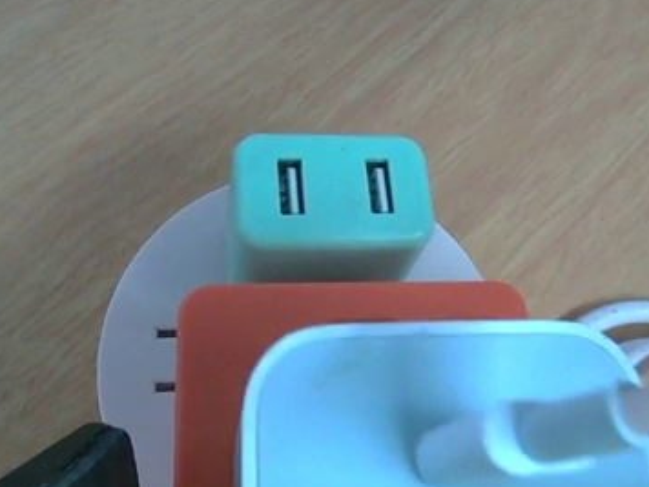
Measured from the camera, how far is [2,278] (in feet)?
0.660

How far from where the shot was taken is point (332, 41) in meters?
0.248

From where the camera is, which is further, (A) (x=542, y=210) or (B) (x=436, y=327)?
(A) (x=542, y=210)

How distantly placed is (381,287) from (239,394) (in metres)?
0.029

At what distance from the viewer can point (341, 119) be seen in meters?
0.236

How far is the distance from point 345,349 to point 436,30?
209 millimetres

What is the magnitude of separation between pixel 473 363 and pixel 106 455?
0.047 meters

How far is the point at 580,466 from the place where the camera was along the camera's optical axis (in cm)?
7.1

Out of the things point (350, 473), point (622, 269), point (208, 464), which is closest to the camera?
point (350, 473)

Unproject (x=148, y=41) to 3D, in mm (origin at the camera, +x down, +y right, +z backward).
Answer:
(-67, -58, -238)

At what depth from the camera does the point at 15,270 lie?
202mm

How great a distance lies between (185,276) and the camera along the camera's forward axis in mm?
177

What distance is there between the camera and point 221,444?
4.17 inches

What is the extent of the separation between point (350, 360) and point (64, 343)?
0.145 metres

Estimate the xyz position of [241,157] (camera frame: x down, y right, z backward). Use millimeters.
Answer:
(-17, -16, -142)

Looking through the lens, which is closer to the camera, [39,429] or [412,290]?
[412,290]

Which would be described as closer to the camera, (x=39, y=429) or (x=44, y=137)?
(x=39, y=429)

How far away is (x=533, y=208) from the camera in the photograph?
0.233 metres

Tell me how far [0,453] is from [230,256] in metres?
0.086

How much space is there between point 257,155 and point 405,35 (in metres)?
0.132

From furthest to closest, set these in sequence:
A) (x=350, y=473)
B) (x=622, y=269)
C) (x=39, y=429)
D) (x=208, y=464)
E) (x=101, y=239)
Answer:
(x=622, y=269), (x=101, y=239), (x=39, y=429), (x=208, y=464), (x=350, y=473)

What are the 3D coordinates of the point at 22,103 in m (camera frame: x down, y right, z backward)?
(-0.043, -0.093, -0.223)

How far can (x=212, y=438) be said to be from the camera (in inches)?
4.17
